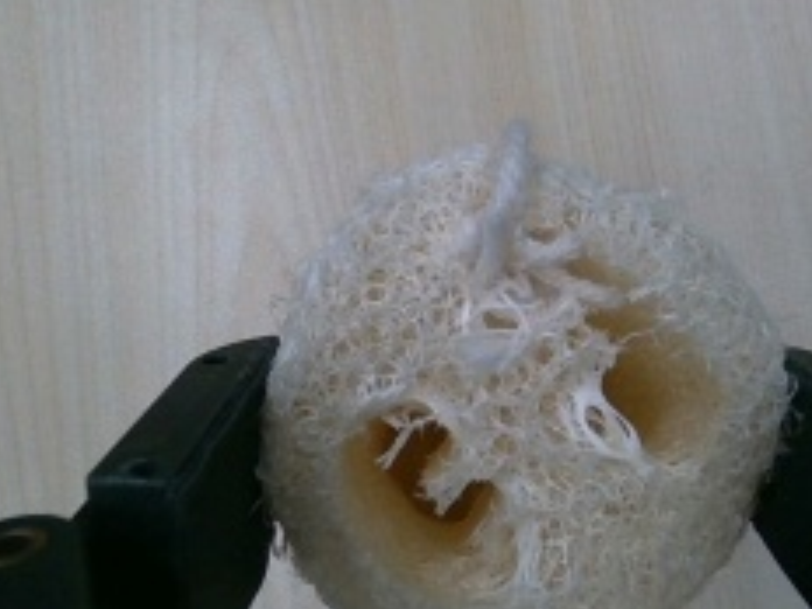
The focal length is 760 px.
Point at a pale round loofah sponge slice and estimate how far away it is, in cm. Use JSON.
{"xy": [526, 393], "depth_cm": 7.1}
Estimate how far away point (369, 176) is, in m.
0.17
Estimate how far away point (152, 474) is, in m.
0.07
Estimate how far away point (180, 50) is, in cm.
17.6
